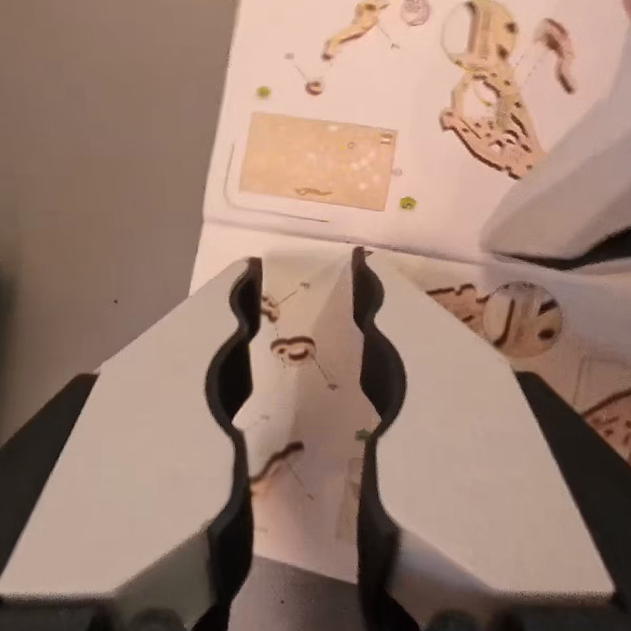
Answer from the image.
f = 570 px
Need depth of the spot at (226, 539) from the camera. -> ~7.1 cm.
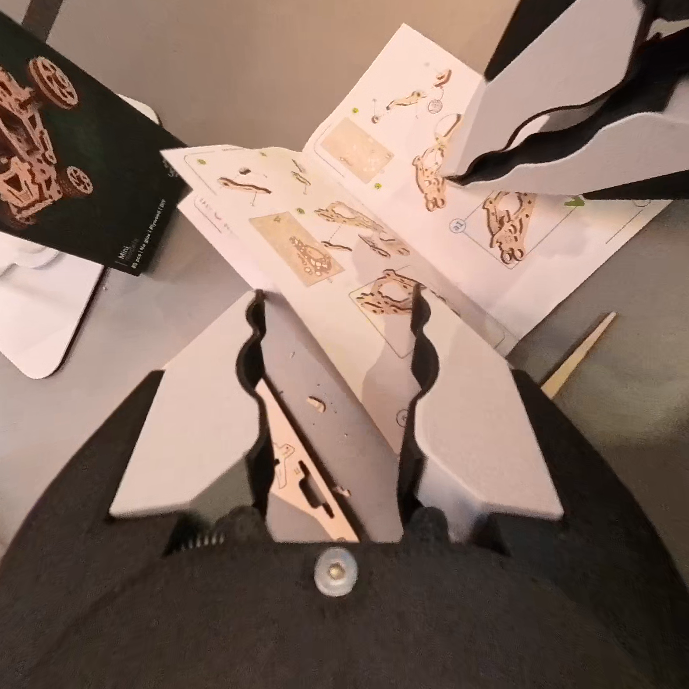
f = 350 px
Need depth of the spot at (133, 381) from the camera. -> ~24.3 cm.
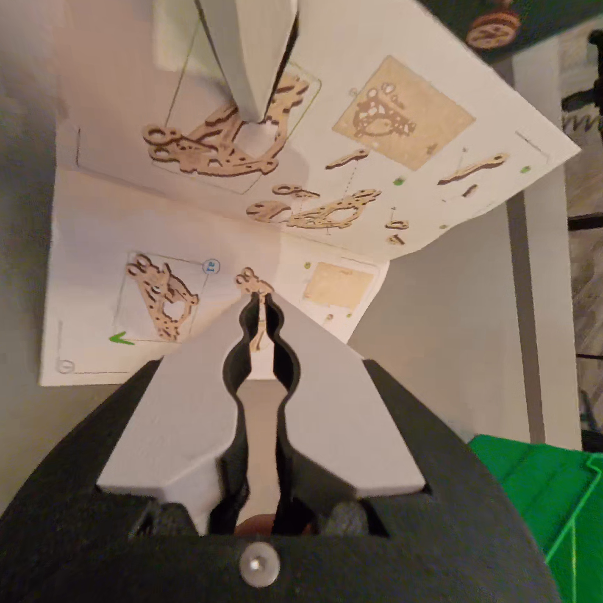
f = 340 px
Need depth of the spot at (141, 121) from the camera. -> ~11.0 cm.
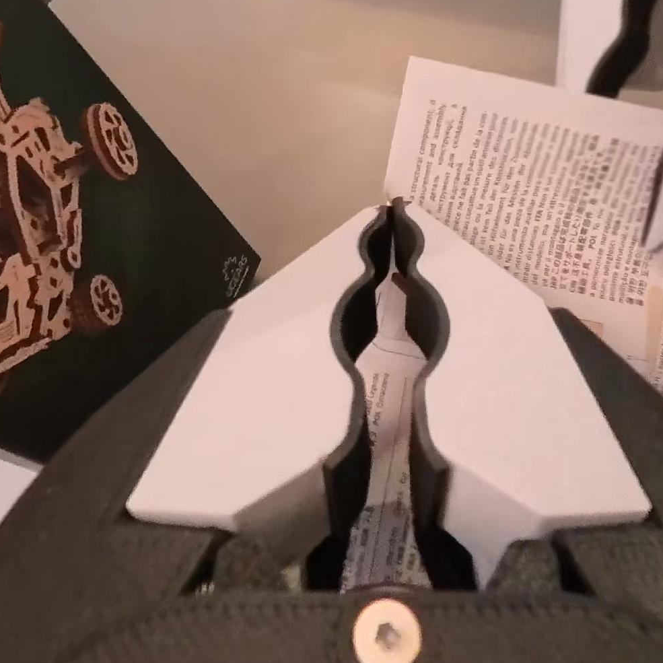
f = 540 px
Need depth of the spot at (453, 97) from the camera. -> ~13.9 cm.
